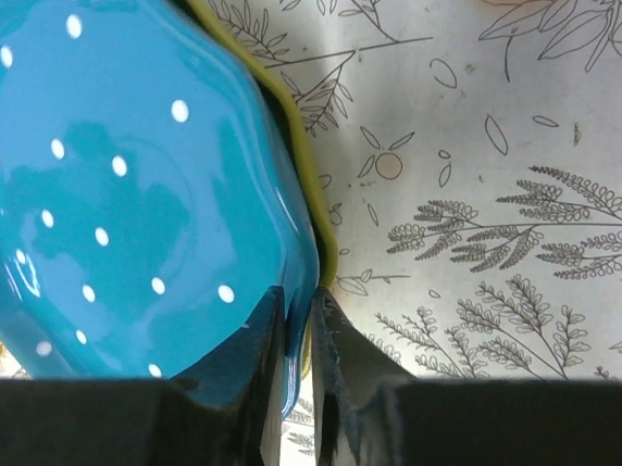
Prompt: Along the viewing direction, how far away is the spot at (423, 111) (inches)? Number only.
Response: 5.9

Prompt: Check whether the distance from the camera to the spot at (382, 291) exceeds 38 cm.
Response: No.

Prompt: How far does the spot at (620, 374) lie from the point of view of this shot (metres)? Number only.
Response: 0.152

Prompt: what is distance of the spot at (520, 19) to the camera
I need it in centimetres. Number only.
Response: 13.2

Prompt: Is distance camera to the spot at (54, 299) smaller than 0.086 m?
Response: No.

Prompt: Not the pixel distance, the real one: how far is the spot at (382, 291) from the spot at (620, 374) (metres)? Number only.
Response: 0.081

